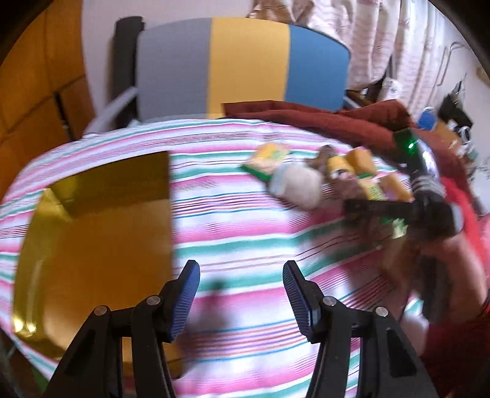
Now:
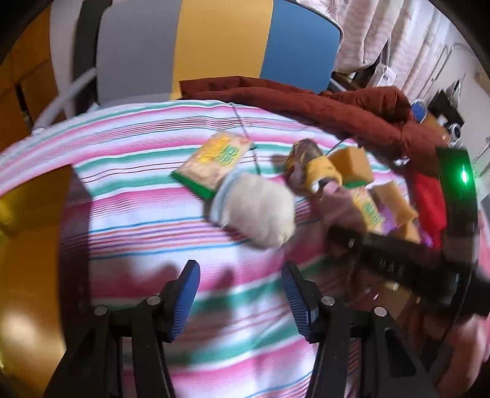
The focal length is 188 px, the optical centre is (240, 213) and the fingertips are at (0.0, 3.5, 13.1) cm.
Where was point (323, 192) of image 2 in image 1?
[340, 178]
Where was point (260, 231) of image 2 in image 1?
[303, 196]
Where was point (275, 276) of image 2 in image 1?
[312, 227]
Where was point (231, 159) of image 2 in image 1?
[277, 158]
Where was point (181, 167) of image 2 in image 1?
[244, 162]
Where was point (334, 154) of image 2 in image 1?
[347, 155]
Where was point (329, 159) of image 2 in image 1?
[344, 158]
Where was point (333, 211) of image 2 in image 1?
[347, 189]
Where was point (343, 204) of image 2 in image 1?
[353, 184]
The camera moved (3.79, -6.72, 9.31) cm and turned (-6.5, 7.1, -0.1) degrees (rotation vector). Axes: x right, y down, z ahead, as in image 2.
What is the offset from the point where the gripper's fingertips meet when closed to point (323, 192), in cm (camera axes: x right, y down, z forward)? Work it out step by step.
Same point in image 1: (340, 178)
Lens distortion: too large to triangulate
Depth by eye: about 19.7 cm
Right of the camera: about 9.4 cm
Down from the camera: about -2.4 cm
Offset = (right, down, depth) - fingertips = (9.4, -2.4, 19.7) - (0.0, 3.5, 13.1) = (9.4, -5.9, 6.6) cm
Would the fingertips close on that exact spot? no
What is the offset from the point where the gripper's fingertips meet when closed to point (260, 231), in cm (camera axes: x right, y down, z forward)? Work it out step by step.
Same point in image 1: (303, 196)
Lens distortion: small
Without the rotation = (303, 196) rotated by (6.5, -7.1, 0.1) degrees = (279, 175)
Parallax in y = 175 - 231 = -56 px
Pixels from centre = 175 - 213 = -38 px
Depth = (focal length * move down - pixels from centre * move ahead) / parallax = (188 * (-6.72) - (-38) * 9.31) / (-56) = (-1263.36 - (-353.78)) / (-56) = -909.58 / (-56) = 16.2 cm
Right of the camera = (x - centre x) * depth / focal length = (260 - 240) * 16.2 / 188 = 1.7 cm
Down from the camera = (y - centre y) * depth / focal length = (231 - 213) * 16.2 / 188 = 1.6 cm
Offset = (right, down, depth) - fingertips = (1.7, 1.6, 16.2) - (0.0, 3.5, 13.1) = (1.7, -1.9, 3.1) cm
Would the fingertips close on that exact spot? no
